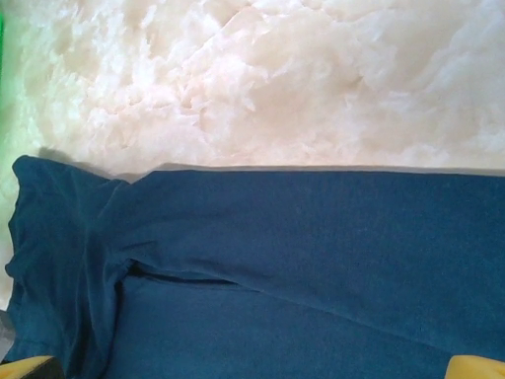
**Question:** how far is the navy cloth at (279, 316) in front of gripper along the direction its pointing
(in millimeters)
**Answer:** 151

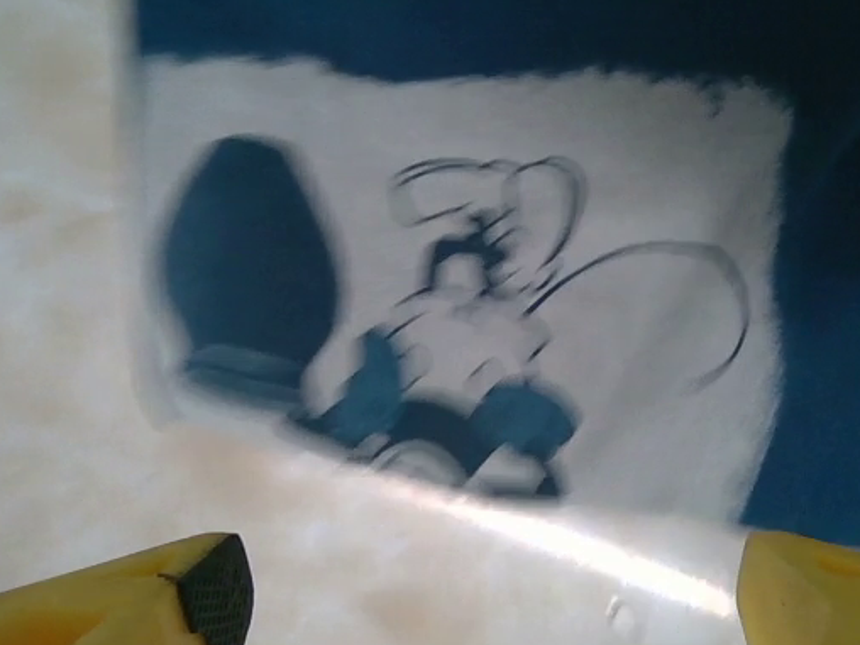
**Question:** how far is the graphic at (427, 417) in front of gripper along the direction its pointing
(in millimeters)
**Answer:** 80

